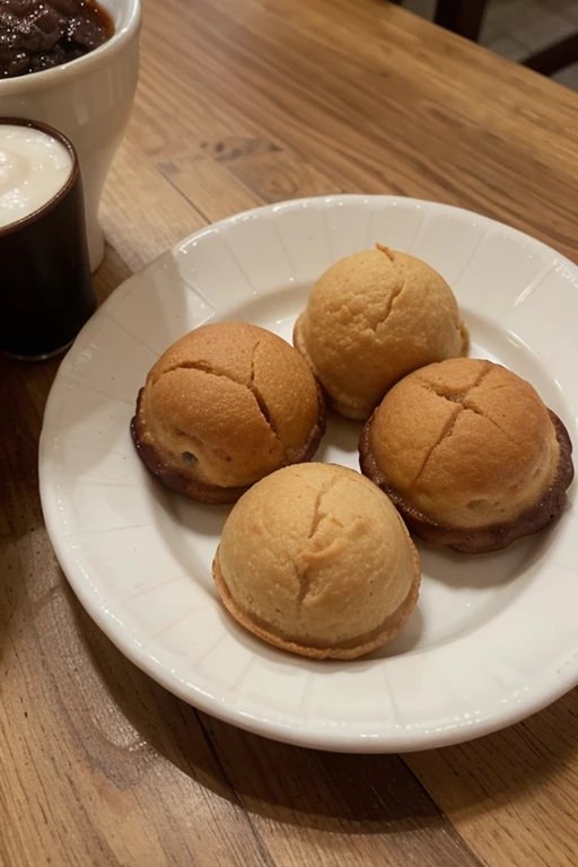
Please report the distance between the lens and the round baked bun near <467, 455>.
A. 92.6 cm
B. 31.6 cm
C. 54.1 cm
B
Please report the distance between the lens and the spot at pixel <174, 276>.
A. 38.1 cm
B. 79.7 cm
A
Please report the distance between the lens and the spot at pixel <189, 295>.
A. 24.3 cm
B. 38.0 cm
B
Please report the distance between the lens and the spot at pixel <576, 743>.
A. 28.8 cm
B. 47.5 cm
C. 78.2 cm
A
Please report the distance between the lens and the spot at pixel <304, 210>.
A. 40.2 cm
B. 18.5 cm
A
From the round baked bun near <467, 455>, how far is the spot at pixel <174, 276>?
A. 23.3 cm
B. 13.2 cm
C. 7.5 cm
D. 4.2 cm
B
